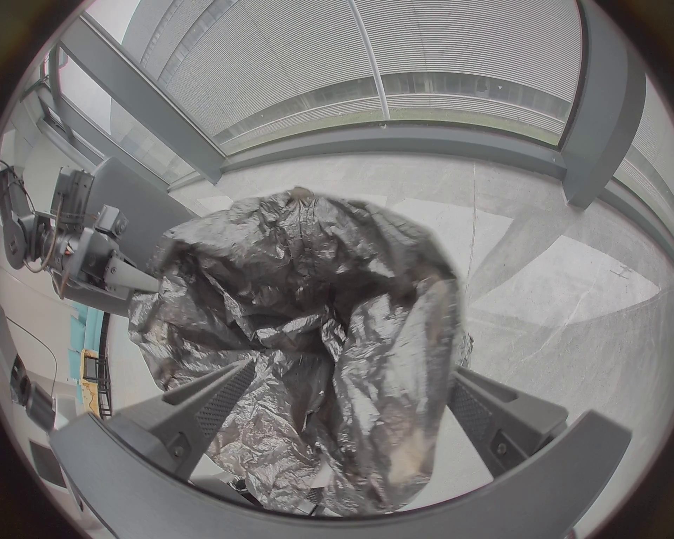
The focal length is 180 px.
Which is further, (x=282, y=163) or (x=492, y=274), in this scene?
(x=282, y=163)

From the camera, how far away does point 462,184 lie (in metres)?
0.347

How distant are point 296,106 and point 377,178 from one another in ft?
1.317

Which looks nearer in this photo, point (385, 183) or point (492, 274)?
point (492, 274)

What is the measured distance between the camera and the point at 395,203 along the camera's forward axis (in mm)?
393

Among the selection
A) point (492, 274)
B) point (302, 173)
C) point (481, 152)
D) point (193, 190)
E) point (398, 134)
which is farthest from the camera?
point (193, 190)

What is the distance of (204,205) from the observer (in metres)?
0.815

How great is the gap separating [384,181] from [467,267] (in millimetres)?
281

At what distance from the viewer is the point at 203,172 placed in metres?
0.776

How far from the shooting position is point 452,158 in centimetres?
37.8

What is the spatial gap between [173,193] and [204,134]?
3.682 ft

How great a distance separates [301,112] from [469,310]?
2.438ft

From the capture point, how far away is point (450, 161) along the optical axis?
0.377 metres

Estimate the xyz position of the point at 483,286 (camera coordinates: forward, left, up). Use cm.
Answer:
(27.2, -26.5, -2.8)

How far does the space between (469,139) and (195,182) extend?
5.386ft

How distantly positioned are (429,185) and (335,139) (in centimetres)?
33.1

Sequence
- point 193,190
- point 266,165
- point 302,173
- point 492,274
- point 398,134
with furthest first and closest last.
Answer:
point 193,190
point 266,165
point 302,173
point 398,134
point 492,274

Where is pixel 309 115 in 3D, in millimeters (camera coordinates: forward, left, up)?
(508, 90, 530)

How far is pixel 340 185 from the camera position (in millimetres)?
475

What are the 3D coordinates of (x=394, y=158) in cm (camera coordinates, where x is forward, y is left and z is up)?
(44.2, -16.0, 30.6)

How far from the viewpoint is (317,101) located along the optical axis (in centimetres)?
44.9

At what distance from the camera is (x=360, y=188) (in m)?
0.445
